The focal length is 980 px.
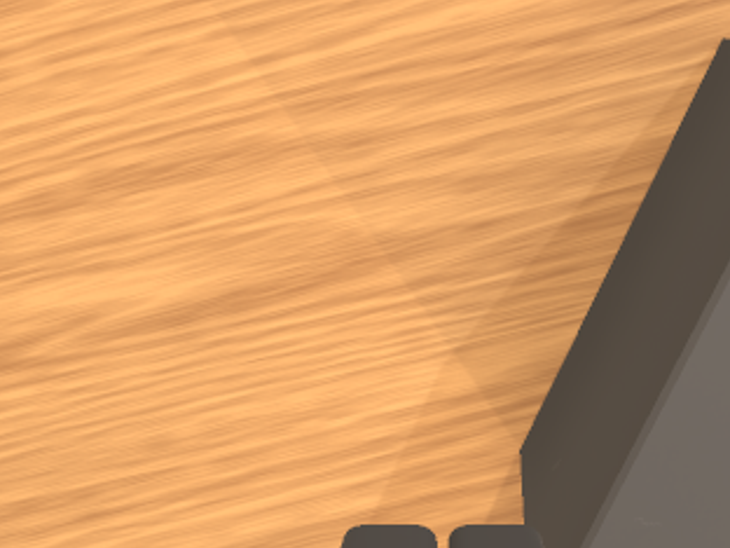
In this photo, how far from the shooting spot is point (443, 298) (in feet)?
0.582

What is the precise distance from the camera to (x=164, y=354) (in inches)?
7.37

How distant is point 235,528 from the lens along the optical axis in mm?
195

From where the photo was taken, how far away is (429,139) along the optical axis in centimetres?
17.0

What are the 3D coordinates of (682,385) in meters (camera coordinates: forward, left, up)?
(0.115, -0.038, -0.013)

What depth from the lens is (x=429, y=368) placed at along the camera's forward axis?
0.595ft

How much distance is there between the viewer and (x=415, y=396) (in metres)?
0.183

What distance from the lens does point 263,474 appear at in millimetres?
191

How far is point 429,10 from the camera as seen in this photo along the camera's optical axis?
0.540 feet

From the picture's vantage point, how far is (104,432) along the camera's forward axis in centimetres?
19.3
